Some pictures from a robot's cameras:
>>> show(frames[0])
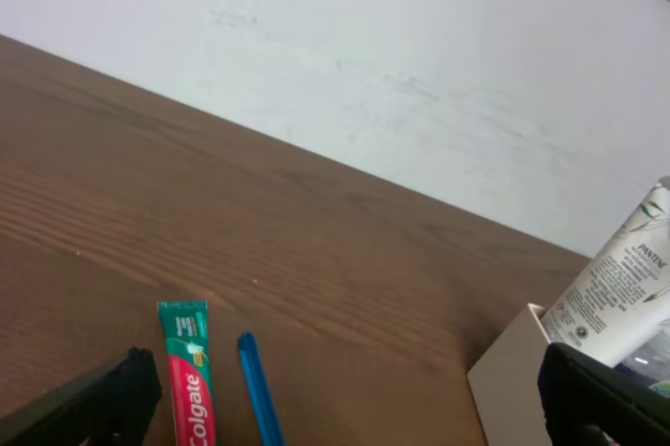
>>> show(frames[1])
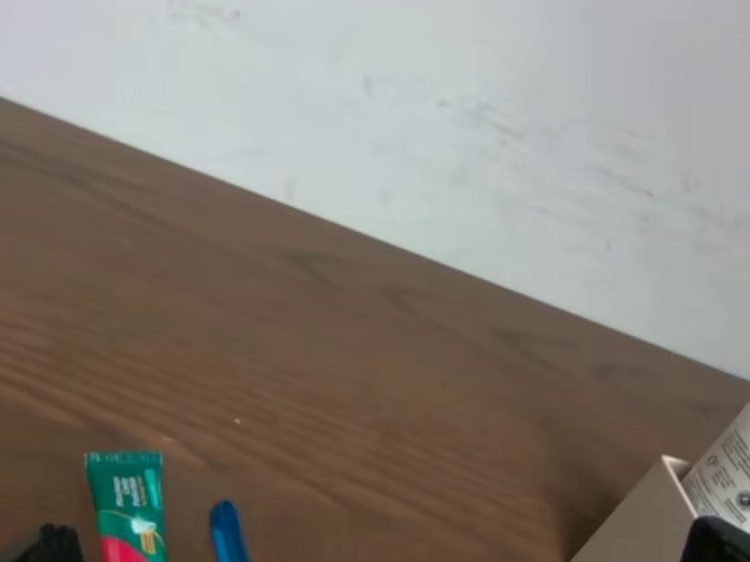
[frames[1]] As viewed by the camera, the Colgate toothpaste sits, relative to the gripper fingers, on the left.
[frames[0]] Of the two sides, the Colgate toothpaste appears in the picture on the left.
